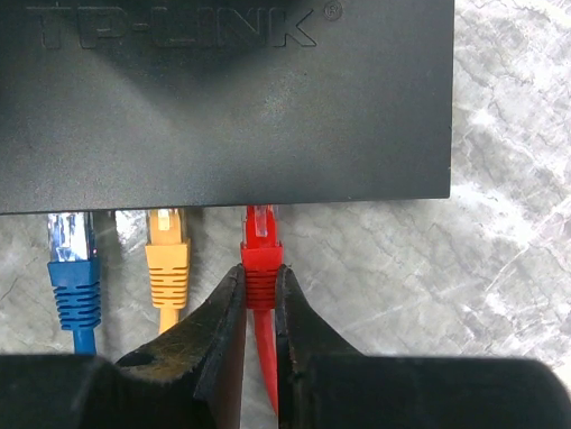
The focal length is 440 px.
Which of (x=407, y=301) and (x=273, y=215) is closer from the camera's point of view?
(x=273, y=215)

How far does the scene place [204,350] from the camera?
0.256 feet

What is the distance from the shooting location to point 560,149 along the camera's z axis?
163 millimetres

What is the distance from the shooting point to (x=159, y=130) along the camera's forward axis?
0.397ft

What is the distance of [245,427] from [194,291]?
7.6 centimetres

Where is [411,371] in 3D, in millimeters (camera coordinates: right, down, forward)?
(10, 12, 34)

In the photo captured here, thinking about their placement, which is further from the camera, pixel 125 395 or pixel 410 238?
pixel 410 238

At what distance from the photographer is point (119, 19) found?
116 millimetres

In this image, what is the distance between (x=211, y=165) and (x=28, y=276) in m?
0.079

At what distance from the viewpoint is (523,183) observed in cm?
16.3

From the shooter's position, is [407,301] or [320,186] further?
[407,301]

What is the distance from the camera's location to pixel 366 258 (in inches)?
6.30

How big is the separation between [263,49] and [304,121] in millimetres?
23

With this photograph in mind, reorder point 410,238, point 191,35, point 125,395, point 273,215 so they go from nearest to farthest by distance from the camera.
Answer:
1. point 125,395
2. point 191,35
3. point 273,215
4. point 410,238

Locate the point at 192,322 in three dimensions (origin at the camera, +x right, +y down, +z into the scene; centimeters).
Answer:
(-2.0, 2.3, 9.5)

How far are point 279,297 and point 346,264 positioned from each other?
50 millimetres

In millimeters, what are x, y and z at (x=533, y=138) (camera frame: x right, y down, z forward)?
(90, -27, 162)

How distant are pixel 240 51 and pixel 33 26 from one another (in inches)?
2.13

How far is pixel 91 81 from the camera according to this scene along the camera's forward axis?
11.7 centimetres

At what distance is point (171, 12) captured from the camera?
11.8cm

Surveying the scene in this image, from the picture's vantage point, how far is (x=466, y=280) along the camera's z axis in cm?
16.5

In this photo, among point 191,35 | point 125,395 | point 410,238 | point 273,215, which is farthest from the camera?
point 410,238

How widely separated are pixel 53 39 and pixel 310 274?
0.349 feet
